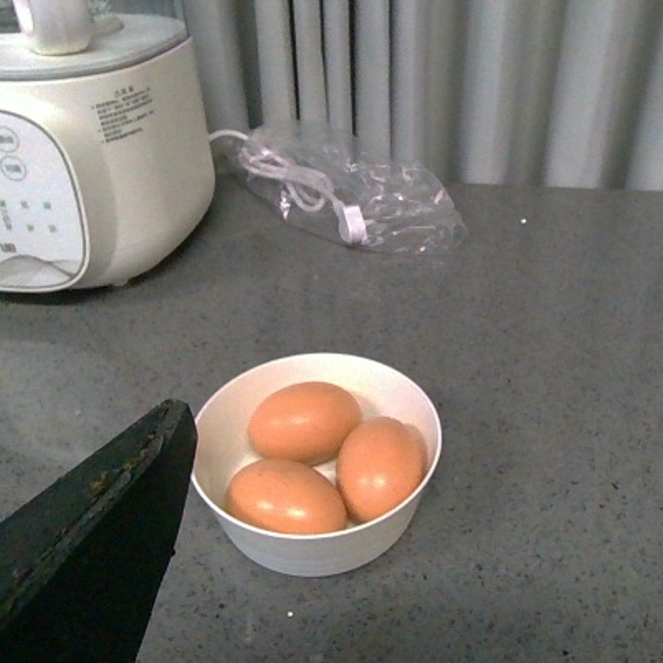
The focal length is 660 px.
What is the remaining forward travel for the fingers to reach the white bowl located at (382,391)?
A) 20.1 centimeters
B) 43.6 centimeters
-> A
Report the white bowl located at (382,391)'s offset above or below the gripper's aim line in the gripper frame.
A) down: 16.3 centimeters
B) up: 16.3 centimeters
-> A
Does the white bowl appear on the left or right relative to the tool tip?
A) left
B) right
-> A
